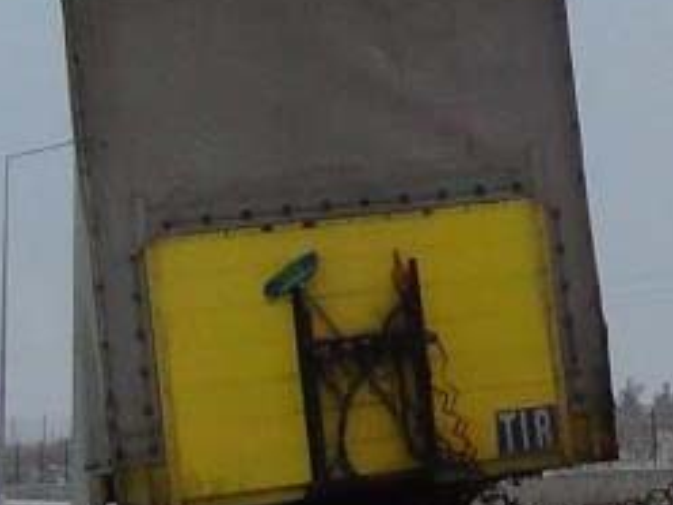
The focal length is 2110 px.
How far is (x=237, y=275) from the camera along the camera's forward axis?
11336 millimetres

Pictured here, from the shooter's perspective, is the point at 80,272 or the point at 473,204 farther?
the point at 80,272

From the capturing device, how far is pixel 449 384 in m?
11.4

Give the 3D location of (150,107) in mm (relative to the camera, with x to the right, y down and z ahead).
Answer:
(-1008, -787, 11447)

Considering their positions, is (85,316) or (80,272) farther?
(80,272)

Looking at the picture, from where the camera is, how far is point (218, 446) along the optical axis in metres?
11.3

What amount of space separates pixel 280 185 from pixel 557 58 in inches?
65.3

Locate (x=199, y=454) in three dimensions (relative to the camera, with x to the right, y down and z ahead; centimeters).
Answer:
(-73, 108, 1125)

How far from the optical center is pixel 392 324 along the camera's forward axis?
11.3m

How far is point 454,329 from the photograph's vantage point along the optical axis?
37.4 ft

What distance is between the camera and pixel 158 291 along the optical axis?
1131 cm

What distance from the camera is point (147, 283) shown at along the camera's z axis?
446 inches

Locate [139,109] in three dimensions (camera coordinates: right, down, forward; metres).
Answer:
(-1.07, -0.77, 11.45)

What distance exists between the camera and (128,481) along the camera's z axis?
1133 cm

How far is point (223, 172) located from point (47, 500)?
158 feet

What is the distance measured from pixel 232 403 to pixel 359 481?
2.64 feet

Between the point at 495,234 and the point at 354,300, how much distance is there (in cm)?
84

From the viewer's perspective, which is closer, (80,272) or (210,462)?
(210,462)

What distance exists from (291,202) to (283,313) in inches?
24.0

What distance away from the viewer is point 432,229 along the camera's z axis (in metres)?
11.4

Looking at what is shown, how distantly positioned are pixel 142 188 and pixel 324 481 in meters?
1.86
